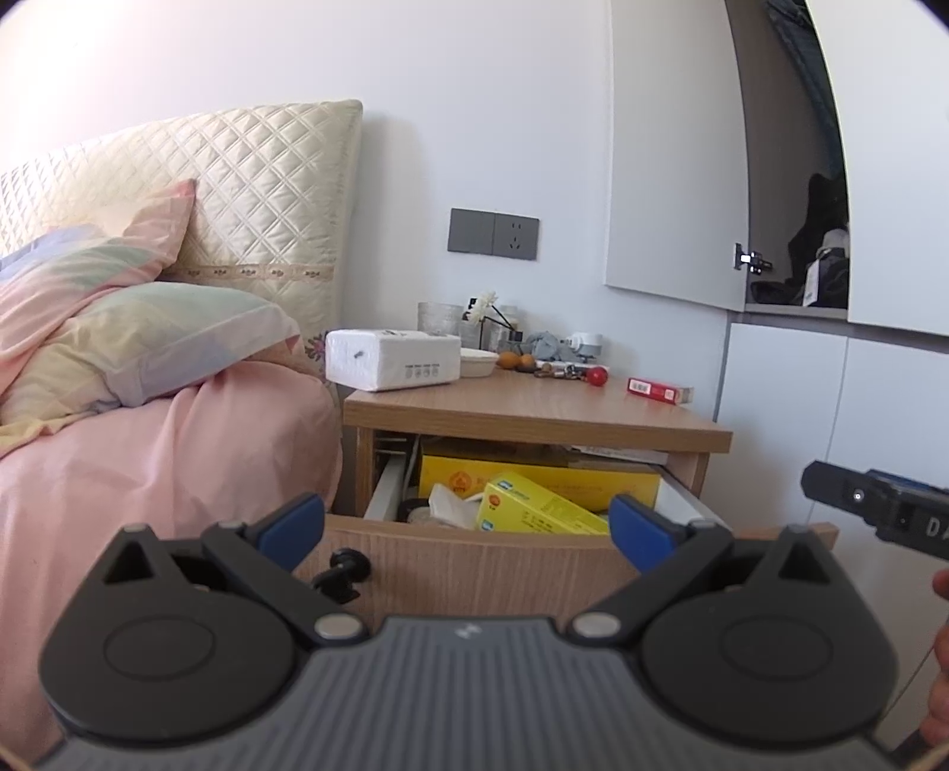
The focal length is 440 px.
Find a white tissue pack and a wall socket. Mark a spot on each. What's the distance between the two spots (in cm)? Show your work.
White tissue pack: pixel (363, 360), depth ≈ 42.9 cm
Wall socket: pixel (473, 231), depth ≈ 79.7 cm
Gap in the image plane ≈ 29.6 cm
Depth gap = 79.7 - 42.9 = 36.8 cm
Straight-line distance = √(gap in the image plane² + depth gap²) = √(29.6² + 36.8²) = 47.2 cm
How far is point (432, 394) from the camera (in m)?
0.454
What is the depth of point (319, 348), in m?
0.699
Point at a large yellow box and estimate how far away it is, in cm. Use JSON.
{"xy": [462, 464], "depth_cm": 43.0}
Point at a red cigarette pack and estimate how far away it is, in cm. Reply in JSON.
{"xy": [650, 389], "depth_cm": 56.6}
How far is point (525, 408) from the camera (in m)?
0.426
